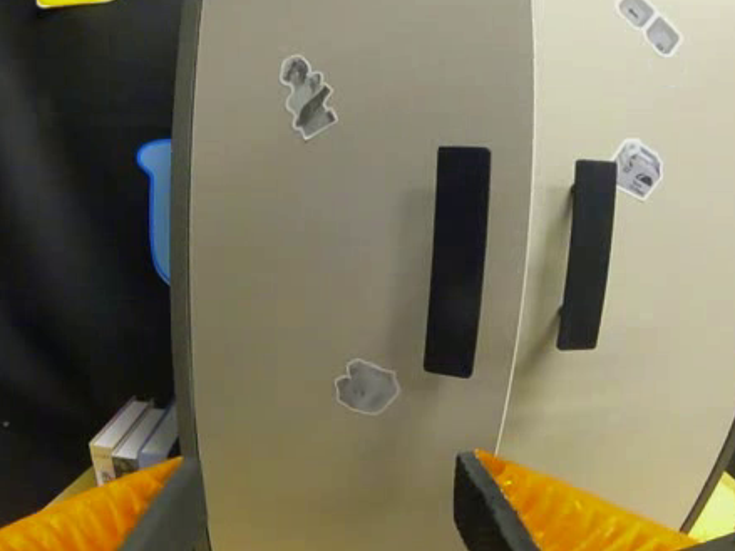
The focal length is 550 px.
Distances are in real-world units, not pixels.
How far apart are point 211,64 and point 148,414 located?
1.782 ft

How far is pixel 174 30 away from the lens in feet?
2.666

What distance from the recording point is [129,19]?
2.613ft

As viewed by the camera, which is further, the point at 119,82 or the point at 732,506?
the point at 119,82

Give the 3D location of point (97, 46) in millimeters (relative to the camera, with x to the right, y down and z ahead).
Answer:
(-491, -465, 800)

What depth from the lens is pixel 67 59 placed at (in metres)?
0.797

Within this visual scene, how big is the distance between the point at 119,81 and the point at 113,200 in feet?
0.809

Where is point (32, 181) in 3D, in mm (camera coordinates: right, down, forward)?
(-611, -179, 826)

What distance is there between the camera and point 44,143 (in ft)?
2.714

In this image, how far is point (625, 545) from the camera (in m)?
0.094

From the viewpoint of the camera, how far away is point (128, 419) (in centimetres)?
64.8

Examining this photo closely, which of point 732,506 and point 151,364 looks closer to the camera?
point 732,506

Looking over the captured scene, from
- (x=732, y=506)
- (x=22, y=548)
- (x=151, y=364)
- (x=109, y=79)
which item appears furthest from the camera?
(x=151, y=364)

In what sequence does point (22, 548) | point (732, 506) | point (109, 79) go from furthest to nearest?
point (109, 79)
point (732, 506)
point (22, 548)

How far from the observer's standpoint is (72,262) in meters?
0.879

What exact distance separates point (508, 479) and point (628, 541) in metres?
0.045

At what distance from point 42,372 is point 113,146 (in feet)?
1.738

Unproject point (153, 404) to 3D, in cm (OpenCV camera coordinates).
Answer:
(-30.5, 22.0, 71.4)

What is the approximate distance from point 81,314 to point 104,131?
0.390m

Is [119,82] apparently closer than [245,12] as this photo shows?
No

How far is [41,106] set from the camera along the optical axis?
0.811 meters

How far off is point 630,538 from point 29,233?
3.359 feet

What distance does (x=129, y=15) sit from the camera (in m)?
0.795
